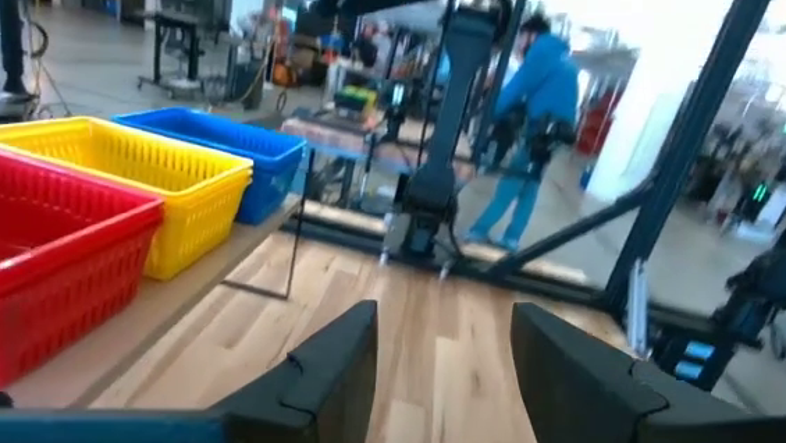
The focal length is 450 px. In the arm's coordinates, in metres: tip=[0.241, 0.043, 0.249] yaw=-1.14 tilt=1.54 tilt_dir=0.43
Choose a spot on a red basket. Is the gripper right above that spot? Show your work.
Red basket: pixel (67, 220)
Spot straight below the gripper: below the picture
Error right in the picture ~ -0.211 m
Error up in the picture ~ 0.163 m
Picture right, in the arm's axes = (cos(yaw), sin(yaw)) = (cos(-1.14), sin(-1.14)) = (0.418, -0.909)
Picture up, in the arm's axes = (-sin(yaw), cos(yaw)) = (0.909, 0.418)
Move = error right * picture right + error up * picture up = -0.211 * (0.418, -0.909) + 0.163 * (0.909, 0.418) = (0.060, 0.260) m
New position = tip + move = (0.241, 0.043) + (0.060, 0.260) = (0.301, 0.303) m
Length of the move = sqrt(0.060**2 + 0.260**2) = 0.267 m
Lined up (within 0.02 m)? 0.267 >= 0.02, so no
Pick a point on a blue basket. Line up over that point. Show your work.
Blue basket: pixel (267, 187)
Spot straight below the gripper: below the picture
Error right in the picture ~ -0.133 m
Error up in the picture ~ 0.310 m
Picture right, in the arm's axes = (cos(yaw), sin(yaw)) = (cos(-1.14), sin(-1.14)) = (0.418, -0.909)
Picture up, in the arm's axes = (-sin(yaw), cos(yaw)) = (0.909, 0.418)
Move = error right * picture right + error up * picture up = -0.133 * (0.418, -0.909) + 0.310 * (0.909, 0.418) = (0.226, 0.250) m
New position = tip + move = (0.241, 0.043) + (0.226, 0.250) = (0.467, 0.293) m
Length of the move = sqrt(0.226**2 + 0.250**2) = 0.337 m
Lined up already (within 0.02 m)? 0.337 >= 0.02, so no
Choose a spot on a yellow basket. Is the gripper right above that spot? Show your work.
Yellow basket: pixel (77, 149)
Spot straight below the gripper: below the picture
Error right in the picture ~ -0.282 m
Error up in the picture ~ 0.275 m
Picture right, in the arm's axes = (cos(yaw), sin(yaw)) = (cos(-1.14), sin(-1.14)) = (0.418, -0.909)
Picture up, in the arm's axes = (-sin(yaw), cos(yaw)) = (0.909, 0.418)
Move = error right * picture right + error up * picture up = -0.282 * (0.418, -0.909) + 0.275 * (0.909, 0.418) = (0.132, 0.371) m
New position = tip + move = (0.241, 0.043) + (0.132, 0.371) = (0.373, 0.414) m
Length of the move = sqrt(0.132**2 + 0.371**2) = 0.394 m
Lined up (within 0.02 m)? 0.394 >= 0.02, so no
